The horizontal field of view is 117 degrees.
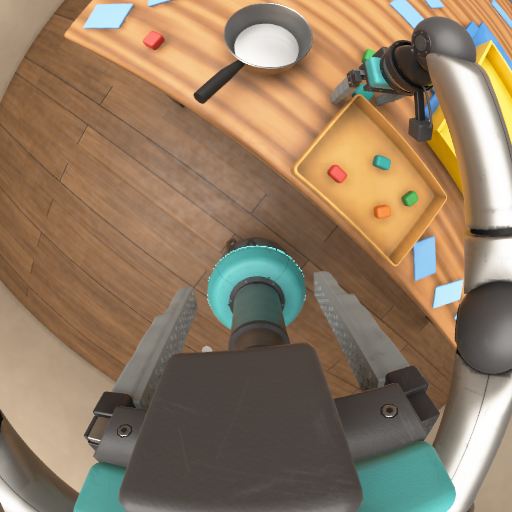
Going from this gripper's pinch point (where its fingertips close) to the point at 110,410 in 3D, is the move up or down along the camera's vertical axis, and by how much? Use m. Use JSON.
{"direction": "down", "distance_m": 0.027}

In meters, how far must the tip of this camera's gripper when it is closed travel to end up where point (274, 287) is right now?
0.67

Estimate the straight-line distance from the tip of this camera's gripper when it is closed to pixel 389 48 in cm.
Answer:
30.0

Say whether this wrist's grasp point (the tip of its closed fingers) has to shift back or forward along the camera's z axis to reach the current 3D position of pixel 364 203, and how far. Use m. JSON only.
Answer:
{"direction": "forward", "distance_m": 0.247}

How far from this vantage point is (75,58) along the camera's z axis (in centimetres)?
84.1

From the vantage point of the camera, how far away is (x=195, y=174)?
3.599 ft

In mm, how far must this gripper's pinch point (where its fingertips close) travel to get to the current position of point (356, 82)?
297

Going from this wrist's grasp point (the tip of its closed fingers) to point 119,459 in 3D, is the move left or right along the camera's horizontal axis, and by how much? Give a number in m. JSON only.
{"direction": "left", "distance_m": 0.031}

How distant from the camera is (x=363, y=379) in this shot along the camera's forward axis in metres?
0.08

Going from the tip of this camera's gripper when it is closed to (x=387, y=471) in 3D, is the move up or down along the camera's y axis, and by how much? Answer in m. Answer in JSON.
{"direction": "down", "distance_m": 0.019}

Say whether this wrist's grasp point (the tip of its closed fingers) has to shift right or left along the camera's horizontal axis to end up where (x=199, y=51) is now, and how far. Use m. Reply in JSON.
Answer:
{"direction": "left", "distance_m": 0.098}

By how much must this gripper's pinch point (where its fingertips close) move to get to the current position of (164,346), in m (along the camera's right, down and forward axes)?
(-0.040, 0.017, -0.064)

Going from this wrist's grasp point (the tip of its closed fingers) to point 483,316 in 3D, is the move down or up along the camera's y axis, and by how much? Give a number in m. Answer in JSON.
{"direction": "down", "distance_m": 0.024}

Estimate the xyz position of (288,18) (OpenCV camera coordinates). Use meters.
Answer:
(0.055, -0.401, 0.285)

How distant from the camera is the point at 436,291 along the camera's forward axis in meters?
0.47

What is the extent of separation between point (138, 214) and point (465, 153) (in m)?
1.26

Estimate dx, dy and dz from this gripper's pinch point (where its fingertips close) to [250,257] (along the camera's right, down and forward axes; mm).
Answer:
(-17, -19, 654)

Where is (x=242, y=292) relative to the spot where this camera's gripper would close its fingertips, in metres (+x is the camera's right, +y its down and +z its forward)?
(-0.042, 0.092, 0.622)

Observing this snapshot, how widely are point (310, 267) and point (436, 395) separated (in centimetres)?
196.5

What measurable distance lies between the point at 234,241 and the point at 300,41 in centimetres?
84.4
